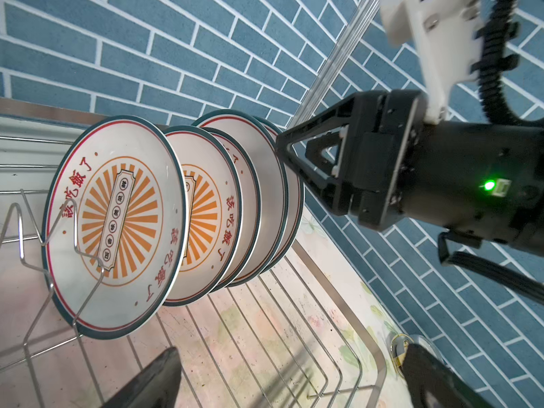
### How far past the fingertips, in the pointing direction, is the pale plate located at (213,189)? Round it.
17 centimeters or so.

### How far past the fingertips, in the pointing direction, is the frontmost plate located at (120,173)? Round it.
16 centimeters or so.

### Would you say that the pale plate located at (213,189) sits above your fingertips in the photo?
Yep.

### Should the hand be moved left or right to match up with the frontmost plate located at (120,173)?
For the frontmost plate located at (120,173), it's left.

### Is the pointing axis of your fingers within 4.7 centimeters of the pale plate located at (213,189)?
Nope

